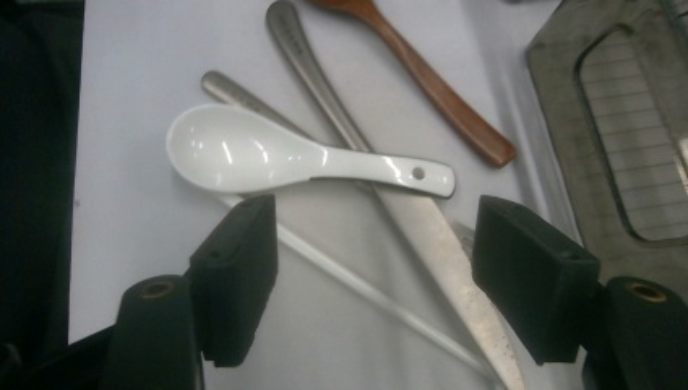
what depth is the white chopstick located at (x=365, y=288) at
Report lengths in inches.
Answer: 6.5 in.
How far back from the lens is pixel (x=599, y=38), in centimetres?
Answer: 14.3 cm, roughly.
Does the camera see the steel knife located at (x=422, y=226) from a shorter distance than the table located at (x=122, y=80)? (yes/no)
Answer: yes
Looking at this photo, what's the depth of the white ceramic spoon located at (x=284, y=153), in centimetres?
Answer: Looks like 17.1 cm.
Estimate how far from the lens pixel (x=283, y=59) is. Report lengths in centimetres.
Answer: It's 19.4 cm away.
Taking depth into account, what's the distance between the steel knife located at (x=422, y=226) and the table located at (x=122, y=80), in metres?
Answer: I'd say 0.175 m.
